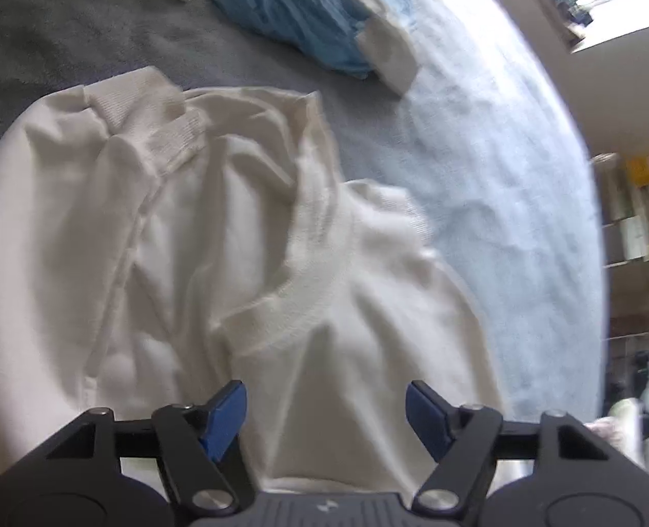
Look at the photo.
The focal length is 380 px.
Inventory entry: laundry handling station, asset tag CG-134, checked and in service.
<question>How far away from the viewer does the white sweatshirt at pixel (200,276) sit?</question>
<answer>about 202 millimeters</answer>
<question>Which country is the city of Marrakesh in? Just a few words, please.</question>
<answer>Morocco</answer>
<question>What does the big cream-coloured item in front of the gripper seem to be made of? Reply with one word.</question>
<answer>Fabric</answer>
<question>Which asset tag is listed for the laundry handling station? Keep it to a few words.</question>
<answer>Asset tag CG-134</answer>
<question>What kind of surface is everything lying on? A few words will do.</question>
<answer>A soft, grey-blue covered surface</answer>
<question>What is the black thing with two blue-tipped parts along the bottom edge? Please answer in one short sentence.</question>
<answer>It is a gripper with two jaws.</answer>
